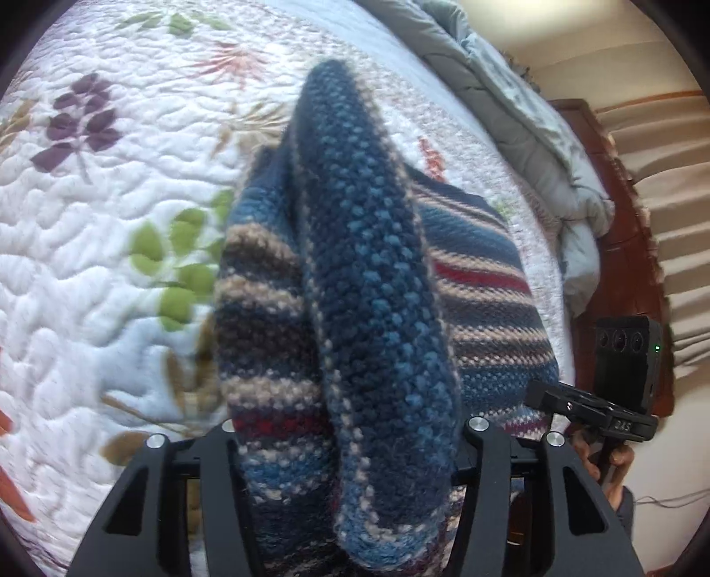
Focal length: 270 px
estimated depth of pixel (x=547, y=314): 554 mm.
larger camera distance pixel (x=573, y=270) or pixel (x=408, y=124): Pixel (x=573, y=270).
depth at pixel (x=552, y=259): 701 mm.
